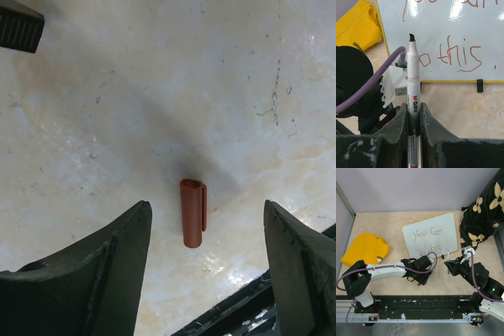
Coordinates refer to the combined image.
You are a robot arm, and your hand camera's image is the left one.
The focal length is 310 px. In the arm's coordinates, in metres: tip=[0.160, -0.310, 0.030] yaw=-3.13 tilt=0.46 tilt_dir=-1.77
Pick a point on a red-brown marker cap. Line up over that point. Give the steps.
Red-brown marker cap: at (192, 222)
Spot straight below the gripper: (204, 193)
Offset right in the image ~ -0.006 m
Offset up in the image ~ -0.018 m
Image right, in the arm's axes = (cos(yaw), sin(yaw)) = (cos(-3.13), sin(-3.13)) = (-1.000, -0.012)
Image up, in the arm's axes = (-sin(yaw), cos(yaw)) = (0.012, -1.000)
Move = offset right * image right + offset up * image up = -0.006 * (-1.000, -0.012) + (-0.018) * (0.012, -1.000) = (0.006, 0.018) m
Target = tip + move = (0.160, -0.310) + (0.006, 0.018) = (0.166, -0.292) m
Distance to move = sqrt(0.006**2 + 0.018**2) = 0.019 m
Already lined up (within 0.02 m)? 0.019 < 0.02, so yes
